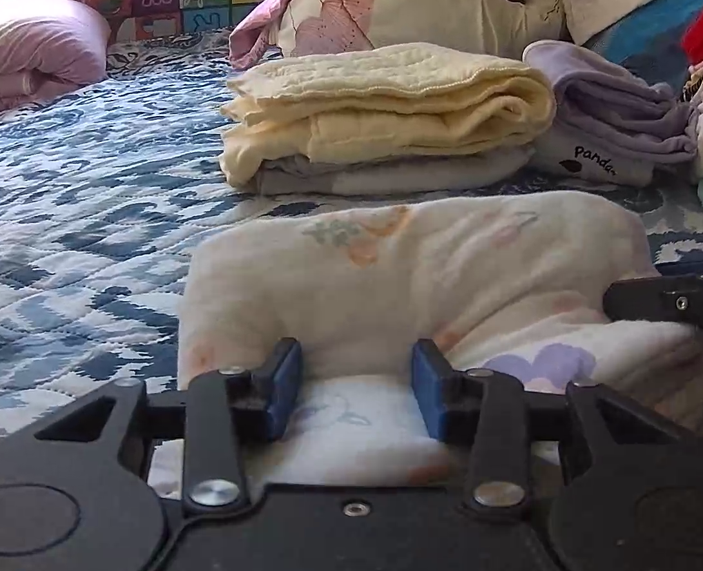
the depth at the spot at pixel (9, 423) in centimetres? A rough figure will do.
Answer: Approx. 16 centimeters
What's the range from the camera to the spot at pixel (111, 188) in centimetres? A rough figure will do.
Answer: Approx. 37 centimeters
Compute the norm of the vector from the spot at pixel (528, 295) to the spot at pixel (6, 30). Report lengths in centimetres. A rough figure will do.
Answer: Approx. 114 centimeters
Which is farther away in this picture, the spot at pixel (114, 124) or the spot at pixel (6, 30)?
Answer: The spot at pixel (6, 30)
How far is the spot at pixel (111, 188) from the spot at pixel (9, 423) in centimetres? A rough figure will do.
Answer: Approx. 26 centimeters
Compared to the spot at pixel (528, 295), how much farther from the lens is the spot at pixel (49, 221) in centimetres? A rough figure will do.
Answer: Approx. 15 centimeters
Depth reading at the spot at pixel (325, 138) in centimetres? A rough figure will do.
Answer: Approx. 33 centimeters
